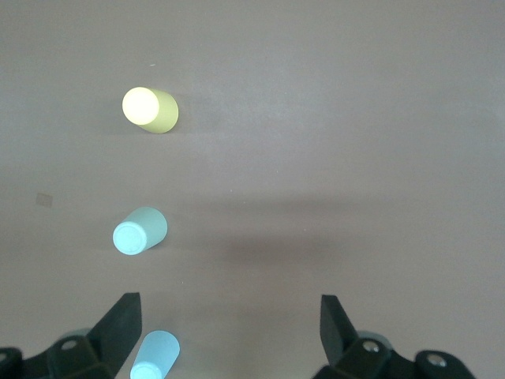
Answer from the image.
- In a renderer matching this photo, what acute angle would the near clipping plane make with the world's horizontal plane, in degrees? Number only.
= 8
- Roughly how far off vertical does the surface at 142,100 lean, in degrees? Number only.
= 86
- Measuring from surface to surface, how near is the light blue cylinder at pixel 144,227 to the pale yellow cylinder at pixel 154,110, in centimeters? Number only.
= 13.5
